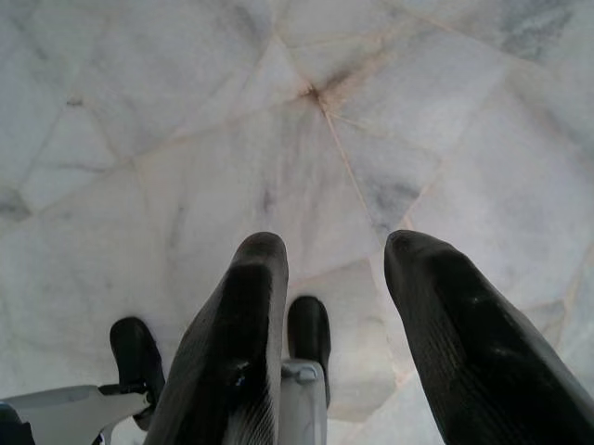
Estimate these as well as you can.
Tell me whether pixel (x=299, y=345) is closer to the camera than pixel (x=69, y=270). yes
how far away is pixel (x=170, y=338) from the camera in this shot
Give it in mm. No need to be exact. 690 mm from the camera.
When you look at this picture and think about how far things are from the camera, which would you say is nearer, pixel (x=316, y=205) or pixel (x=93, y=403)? Pixel (x=93, y=403) is nearer the lens.
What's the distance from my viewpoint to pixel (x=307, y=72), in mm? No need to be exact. It's roughly 710 mm from the lens.
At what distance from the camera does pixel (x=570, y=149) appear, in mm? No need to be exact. Pixel (x=570, y=149) sits about 670 mm away.
